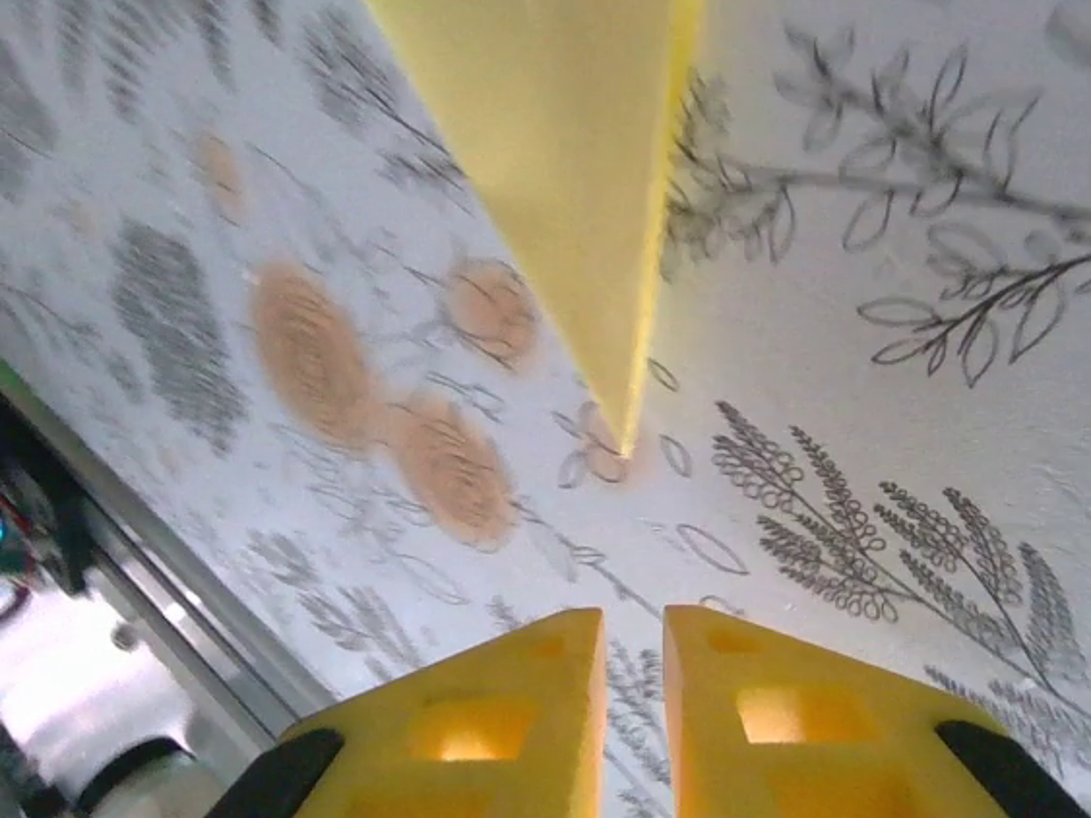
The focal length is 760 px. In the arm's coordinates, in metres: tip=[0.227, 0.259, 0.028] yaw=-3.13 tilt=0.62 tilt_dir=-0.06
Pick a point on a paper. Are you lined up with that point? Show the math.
Paper: pixel (555, 123)
Going straight down, the gripper lands at: (716, 555)
Gap right in the picture ≈ -0.024 m
Gap up in the picture ≈ 0.058 m
Picture right, in the arm's axes = (cos(yaw), sin(yaw)) = (cos(-3.13), sin(-3.13)) = (-1.000, -0.012)
Picture up, in the arm's axes = (-sin(yaw), cos(yaw)) = (0.012, -1.000)
Move = gap right * picture right + gap up * picture up = -0.024 * (-1.000, -0.012) + 0.058 * (0.012, -1.000) = (0.025, -0.058) m
New position = tip + move = (0.227, 0.259) + (0.025, -0.058) = (0.252, 0.201) m
Length of the move = sqrt(0.025^2 + (-0.058)^2) = 0.063 m
Lined up (within 0.02 m)? 0.063 >= 0.02, so no
